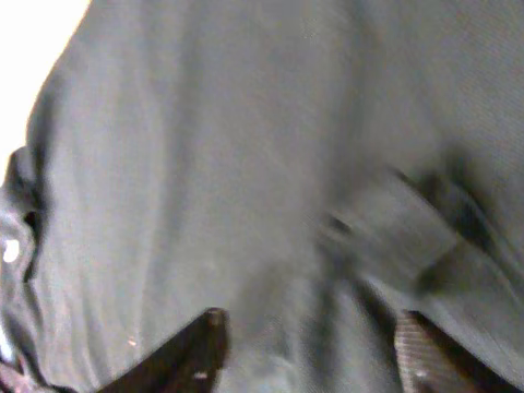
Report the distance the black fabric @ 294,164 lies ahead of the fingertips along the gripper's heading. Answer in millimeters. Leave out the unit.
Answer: 59
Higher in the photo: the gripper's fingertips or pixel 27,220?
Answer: pixel 27,220
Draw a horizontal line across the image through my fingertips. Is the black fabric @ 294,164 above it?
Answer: yes
